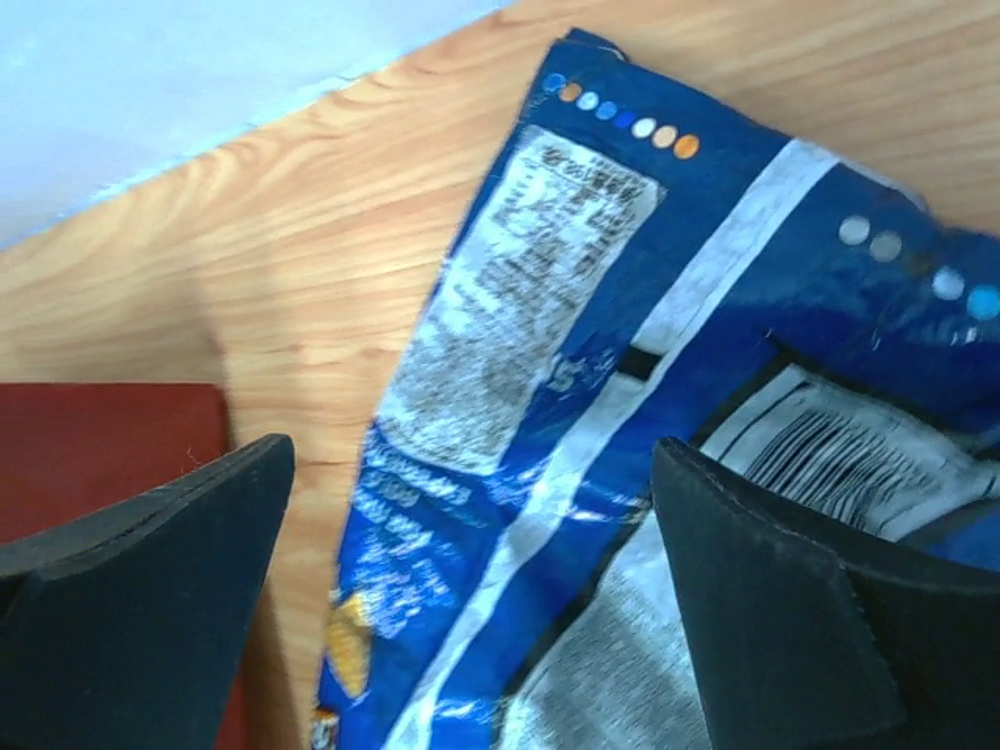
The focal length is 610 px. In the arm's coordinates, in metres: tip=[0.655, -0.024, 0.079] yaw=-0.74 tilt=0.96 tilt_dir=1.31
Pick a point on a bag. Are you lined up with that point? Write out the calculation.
Bag: pixel (667, 269)
Spot straight below the gripper: (508, 441)
Gap right in the image ~ 0.043 m
Gap up in the image ~ 0.043 m
Image right, in the arm's axes = (cos(yaw), sin(yaw)) = (cos(-0.74), sin(-0.74)) = (0.738, -0.674)
Image up, in the arm's axes = (-sin(yaw), cos(yaw)) = (0.674, 0.738)
Move = gap right * image right + gap up * image up = 0.043 * (0.738, -0.674) + 0.043 * (0.674, 0.738) = (0.061, 0.003) m
Target = tip + move = (0.655, -0.024) + (0.061, 0.003) = (0.716, -0.021) m
Length of the move = sqrt(0.061**2 + 0.003**2) = 0.061 m
Lined up (within 0.02 m)? 0.061 >= 0.02, so no
